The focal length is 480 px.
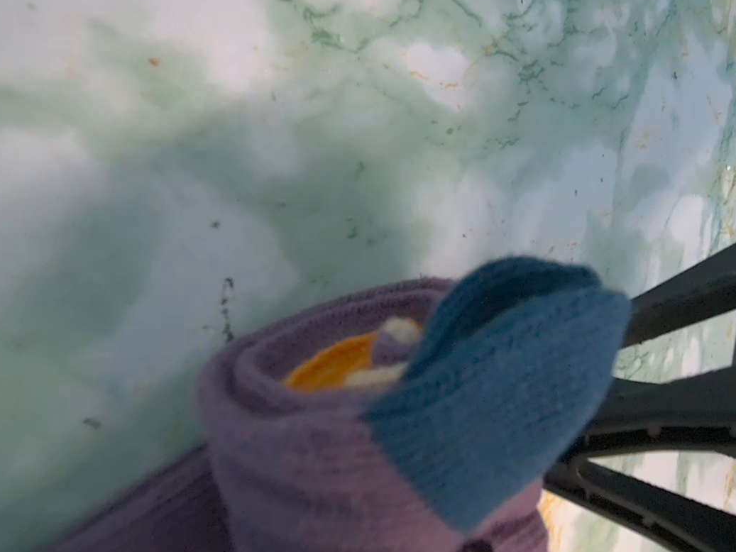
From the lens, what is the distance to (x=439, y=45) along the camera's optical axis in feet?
0.418

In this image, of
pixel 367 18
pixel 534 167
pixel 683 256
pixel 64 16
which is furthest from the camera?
pixel 683 256

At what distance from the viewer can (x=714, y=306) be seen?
0.343 ft

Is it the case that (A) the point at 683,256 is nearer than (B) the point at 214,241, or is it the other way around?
(B) the point at 214,241

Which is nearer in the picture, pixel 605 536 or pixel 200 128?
pixel 200 128

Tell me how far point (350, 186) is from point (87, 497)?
0.233 feet

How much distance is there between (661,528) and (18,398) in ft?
0.407

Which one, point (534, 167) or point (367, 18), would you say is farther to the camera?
point (534, 167)

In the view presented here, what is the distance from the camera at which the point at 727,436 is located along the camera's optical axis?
7.7 centimetres

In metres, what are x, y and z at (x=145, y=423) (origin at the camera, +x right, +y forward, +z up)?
(-0.037, 0.090, -0.024)

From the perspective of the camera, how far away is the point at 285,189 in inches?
4.11

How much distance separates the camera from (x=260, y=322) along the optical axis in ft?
0.330

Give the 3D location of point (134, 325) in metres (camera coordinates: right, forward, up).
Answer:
(-0.038, 0.090, -0.008)

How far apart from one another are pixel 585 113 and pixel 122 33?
138mm

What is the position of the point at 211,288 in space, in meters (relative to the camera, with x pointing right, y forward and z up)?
(-0.028, 0.097, -0.002)

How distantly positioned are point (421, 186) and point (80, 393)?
0.079m

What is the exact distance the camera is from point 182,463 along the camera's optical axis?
0.092 metres

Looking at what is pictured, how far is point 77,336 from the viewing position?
0.283 feet

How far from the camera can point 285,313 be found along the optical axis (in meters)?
0.103

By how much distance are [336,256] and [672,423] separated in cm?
7.6

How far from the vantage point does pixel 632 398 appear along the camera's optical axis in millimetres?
88

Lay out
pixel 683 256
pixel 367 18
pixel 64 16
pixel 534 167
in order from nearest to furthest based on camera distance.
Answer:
pixel 64 16 < pixel 367 18 < pixel 534 167 < pixel 683 256

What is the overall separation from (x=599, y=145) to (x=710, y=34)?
13.3cm
